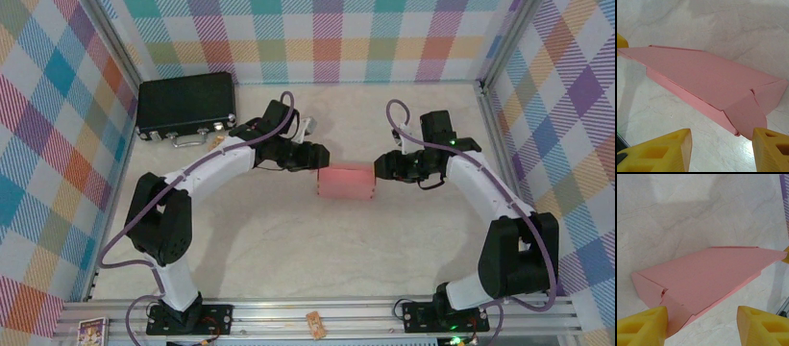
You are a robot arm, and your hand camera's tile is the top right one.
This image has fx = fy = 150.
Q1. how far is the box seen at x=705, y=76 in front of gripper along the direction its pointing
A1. 5.1 cm

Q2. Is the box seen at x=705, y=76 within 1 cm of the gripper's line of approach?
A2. no

